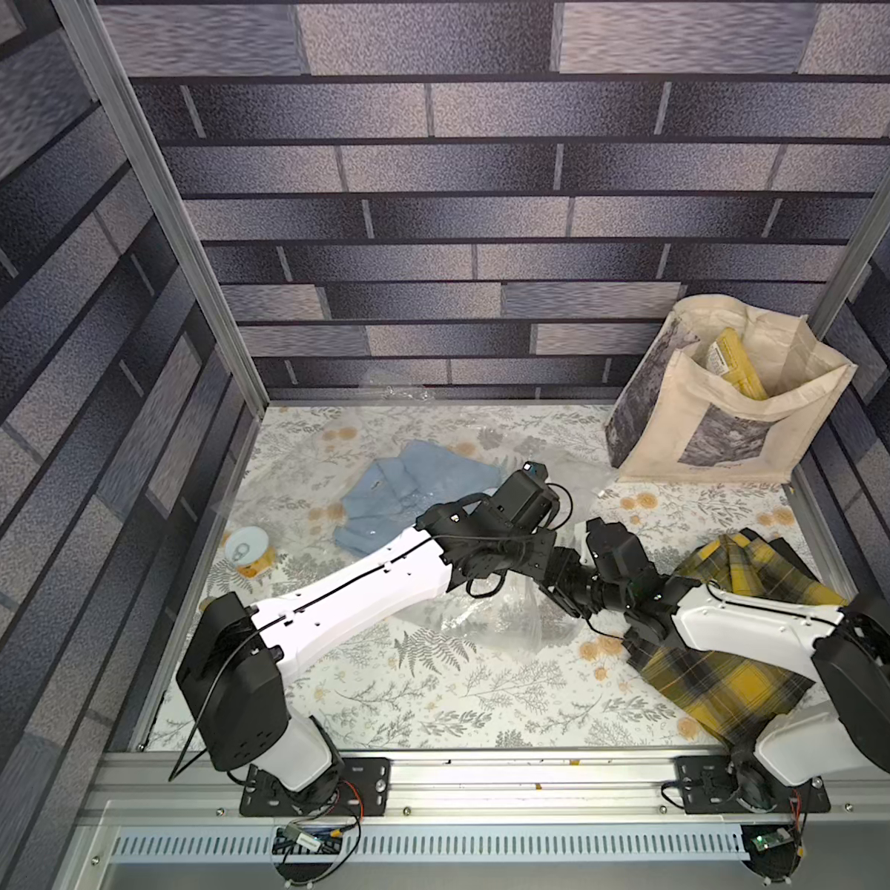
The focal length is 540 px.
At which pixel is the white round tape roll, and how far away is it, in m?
(245, 546), 0.934 m
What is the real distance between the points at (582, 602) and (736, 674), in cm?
26.8
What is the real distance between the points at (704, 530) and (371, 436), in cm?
71.1
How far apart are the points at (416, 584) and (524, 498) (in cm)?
15.2
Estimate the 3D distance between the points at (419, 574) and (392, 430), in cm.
70.7
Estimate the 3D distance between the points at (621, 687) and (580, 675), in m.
0.066
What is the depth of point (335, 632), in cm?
46.7
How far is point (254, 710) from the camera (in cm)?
41.8
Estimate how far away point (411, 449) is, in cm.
114.2
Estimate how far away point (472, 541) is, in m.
0.551
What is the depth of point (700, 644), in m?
0.618
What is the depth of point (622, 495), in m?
1.081
